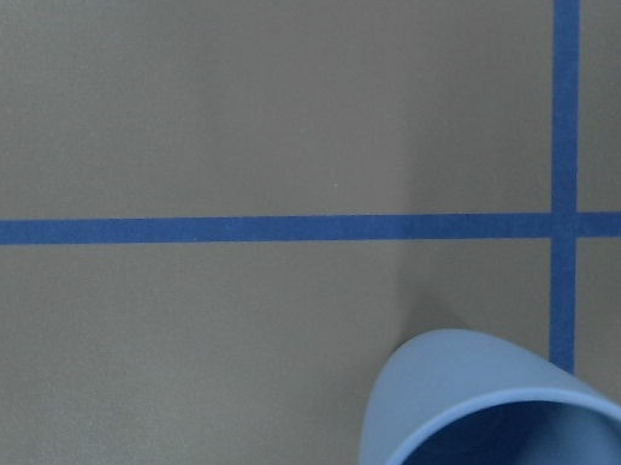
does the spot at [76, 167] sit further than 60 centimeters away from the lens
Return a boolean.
false

